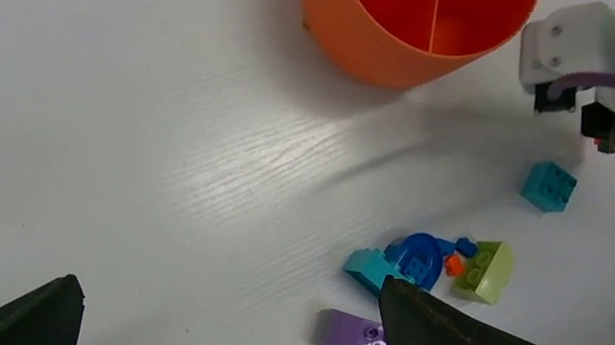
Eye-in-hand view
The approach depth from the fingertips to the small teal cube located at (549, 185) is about 21.7 centimetres.
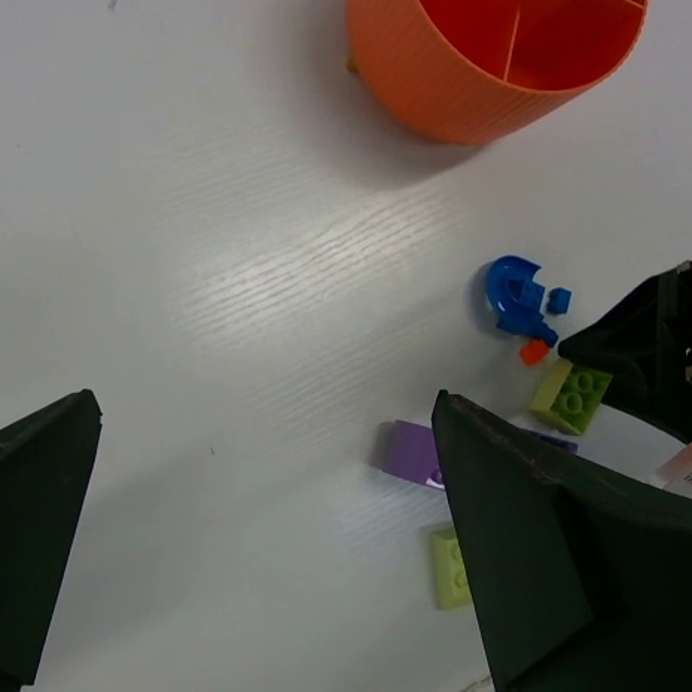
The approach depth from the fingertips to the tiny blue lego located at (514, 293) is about 17.9 centimetres.
